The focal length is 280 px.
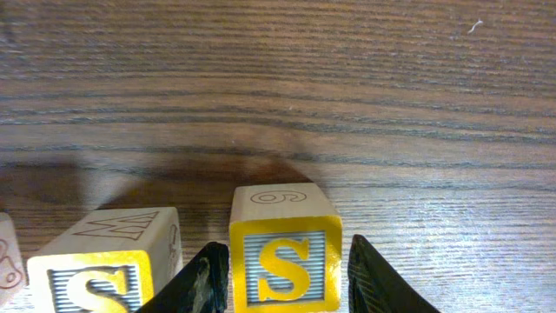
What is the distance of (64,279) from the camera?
73 millimetres

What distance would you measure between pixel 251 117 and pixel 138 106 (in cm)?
3.8

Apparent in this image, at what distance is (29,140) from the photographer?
9.4cm

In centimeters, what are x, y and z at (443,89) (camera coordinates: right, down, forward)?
(6.1, -2.5, 10.3)

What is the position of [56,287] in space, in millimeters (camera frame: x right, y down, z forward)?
(-58, 34, 73)

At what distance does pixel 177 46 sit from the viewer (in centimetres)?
9.3

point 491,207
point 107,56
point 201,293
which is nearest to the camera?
point 201,293

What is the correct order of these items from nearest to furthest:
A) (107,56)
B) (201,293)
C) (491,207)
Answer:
(201,293) < (107,56) < (491,207)

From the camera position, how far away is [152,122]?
97 mm

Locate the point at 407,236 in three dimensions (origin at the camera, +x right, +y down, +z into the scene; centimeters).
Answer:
(5.2, 3.2, 11.4)

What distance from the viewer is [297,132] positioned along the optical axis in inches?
4.00

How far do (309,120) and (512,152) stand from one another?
3.28 inches

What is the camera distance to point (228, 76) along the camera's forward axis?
0.096 metres

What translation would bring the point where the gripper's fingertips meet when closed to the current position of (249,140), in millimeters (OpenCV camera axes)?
(-9, -40, 5)

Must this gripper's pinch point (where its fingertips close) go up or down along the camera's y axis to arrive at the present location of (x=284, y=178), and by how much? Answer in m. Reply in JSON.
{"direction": "up", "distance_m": 0.026}

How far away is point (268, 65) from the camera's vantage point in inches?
3.79

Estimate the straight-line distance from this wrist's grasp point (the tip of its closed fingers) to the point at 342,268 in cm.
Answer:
3.5

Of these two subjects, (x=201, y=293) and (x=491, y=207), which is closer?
(x=201, y=293)

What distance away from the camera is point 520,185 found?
0.373 feet

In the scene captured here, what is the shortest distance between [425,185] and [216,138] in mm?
82

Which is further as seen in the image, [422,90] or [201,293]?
[422,90]

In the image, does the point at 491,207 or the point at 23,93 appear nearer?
the point at 23,93

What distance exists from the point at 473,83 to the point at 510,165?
0.038 m

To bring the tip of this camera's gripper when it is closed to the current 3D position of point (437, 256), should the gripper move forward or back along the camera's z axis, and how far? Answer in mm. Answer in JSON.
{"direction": "forward", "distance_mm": 22}

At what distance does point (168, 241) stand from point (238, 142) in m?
0.040

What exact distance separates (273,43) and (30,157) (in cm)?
9.1

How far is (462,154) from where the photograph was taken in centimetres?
10.9
